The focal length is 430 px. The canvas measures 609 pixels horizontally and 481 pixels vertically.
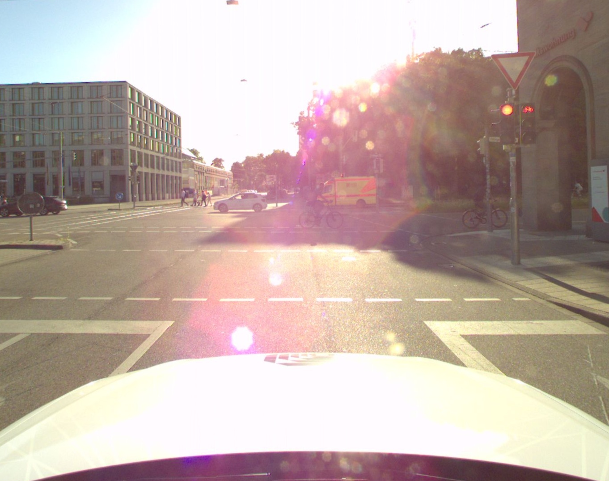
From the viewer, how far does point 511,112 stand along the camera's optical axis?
8298 mm

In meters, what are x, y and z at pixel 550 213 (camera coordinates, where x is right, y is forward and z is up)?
(7.65, 13.73, 0.88)

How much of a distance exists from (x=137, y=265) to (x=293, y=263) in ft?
10.9

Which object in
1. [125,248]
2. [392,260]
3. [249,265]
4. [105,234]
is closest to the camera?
[249,265]

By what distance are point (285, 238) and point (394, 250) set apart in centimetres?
408

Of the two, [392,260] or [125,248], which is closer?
[392,260]

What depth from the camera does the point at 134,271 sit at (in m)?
8.54

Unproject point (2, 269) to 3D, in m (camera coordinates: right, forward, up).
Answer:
(-6.11, 8.70, -0.56)

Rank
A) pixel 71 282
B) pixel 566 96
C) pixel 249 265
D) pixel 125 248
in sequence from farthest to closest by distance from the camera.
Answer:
pixel 566 96 → pixel 125 248 → pixel 249 265 → pixel 71 282

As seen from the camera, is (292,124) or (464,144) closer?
(464,144)

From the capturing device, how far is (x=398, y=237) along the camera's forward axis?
14512mm

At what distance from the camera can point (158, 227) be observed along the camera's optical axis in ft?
59.7

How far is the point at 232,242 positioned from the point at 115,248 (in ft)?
11.0

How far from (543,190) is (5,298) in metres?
14.1

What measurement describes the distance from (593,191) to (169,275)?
9918 millimetres

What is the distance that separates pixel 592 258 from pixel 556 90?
6837 mm

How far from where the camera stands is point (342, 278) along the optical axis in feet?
25.8

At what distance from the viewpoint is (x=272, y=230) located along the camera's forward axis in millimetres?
16921

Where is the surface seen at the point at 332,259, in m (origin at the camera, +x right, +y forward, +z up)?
(0.62, 10.06, -0.39)

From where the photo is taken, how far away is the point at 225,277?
26.2ft

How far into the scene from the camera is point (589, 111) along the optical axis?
10.9 metres

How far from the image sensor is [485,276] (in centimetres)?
800
